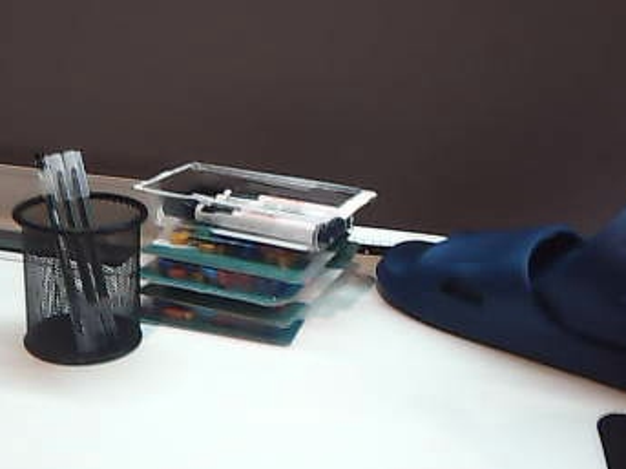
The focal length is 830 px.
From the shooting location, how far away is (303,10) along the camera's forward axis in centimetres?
75.3

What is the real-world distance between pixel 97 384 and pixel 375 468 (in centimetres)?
18.6

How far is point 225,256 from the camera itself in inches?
24.66

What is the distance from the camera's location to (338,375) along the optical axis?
560mm

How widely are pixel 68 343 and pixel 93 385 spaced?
0.141 feet

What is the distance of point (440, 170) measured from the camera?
2.540 feet

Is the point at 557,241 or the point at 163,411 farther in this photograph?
the point at 557,241

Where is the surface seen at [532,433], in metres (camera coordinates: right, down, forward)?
(0.130, 0.119, 0.510)

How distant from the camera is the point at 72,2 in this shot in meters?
0.790

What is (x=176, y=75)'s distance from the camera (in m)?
0.793

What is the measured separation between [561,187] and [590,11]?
0.147 metres

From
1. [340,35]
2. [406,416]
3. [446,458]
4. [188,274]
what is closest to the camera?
[446,458]

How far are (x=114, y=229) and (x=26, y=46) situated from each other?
0.374 metres

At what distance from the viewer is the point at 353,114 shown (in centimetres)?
77.3

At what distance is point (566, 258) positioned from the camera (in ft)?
1.938

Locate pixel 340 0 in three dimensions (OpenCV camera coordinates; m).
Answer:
(0.023, -0.205, 0.744)

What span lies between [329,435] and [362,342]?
0.132m

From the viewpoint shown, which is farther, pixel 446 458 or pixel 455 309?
pixel 455 309

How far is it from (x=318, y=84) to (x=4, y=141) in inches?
13.43

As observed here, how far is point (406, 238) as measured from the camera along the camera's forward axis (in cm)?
79.9

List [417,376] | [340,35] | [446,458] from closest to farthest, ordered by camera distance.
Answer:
[446,458] → [417,376] → [340,35]

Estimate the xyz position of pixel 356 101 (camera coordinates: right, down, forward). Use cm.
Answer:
(3.9, -12.1, 76.8)

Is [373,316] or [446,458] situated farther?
[373,316]
